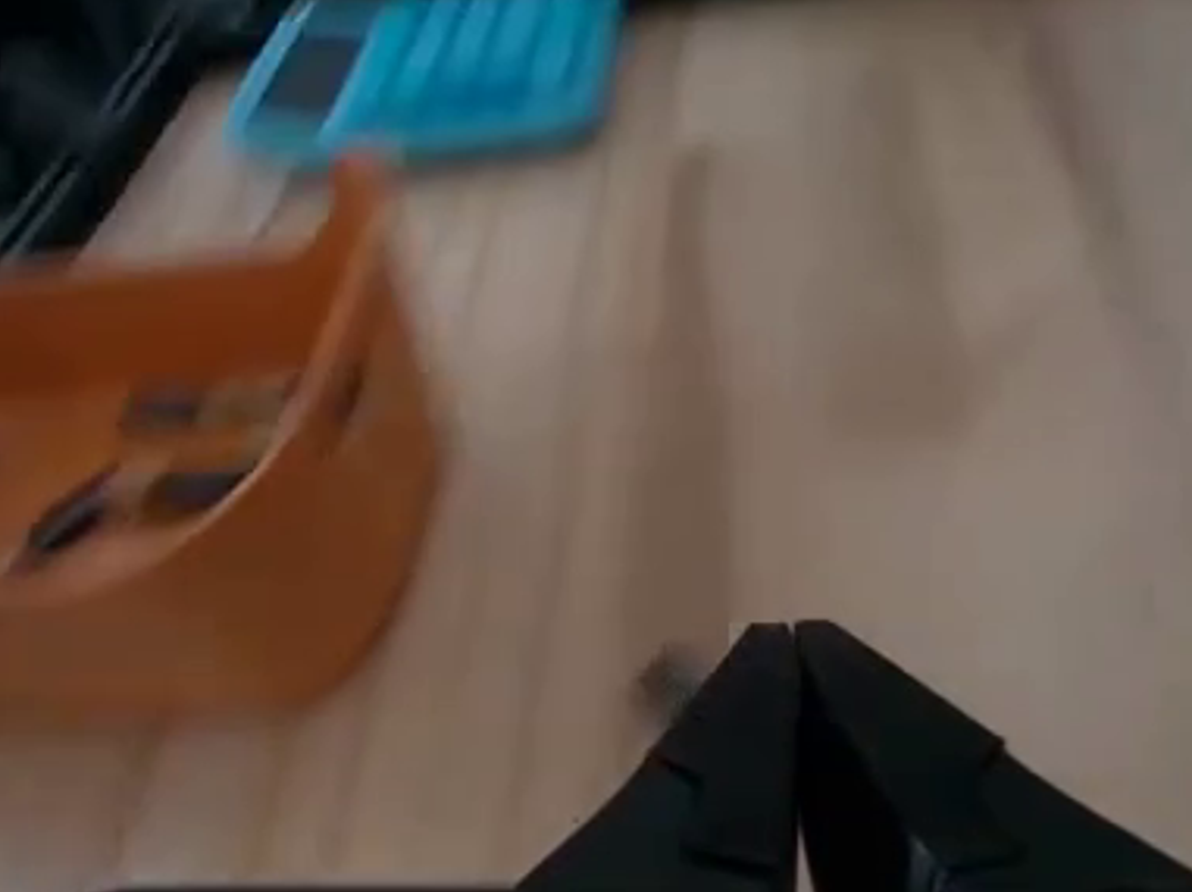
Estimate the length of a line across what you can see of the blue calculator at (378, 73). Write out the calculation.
True size ≈ 15.6 cm
Edges: (240, 90), (613, 47)
Size in the image = √((613 - 240)² + (90 - 47)²) = 375 px
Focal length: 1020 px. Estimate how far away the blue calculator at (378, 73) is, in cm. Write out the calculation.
Depth = focal length × true size / size in the image = 1020 × 15.6 / 375 = 42.4 cm
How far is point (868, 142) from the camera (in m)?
0.36
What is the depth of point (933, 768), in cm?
7.1
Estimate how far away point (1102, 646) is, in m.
0.23
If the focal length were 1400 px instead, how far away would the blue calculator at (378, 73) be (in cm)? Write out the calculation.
Depth = focal length × true size / size in the image = 1400 × 15.6 / 375 = 58.2 cm
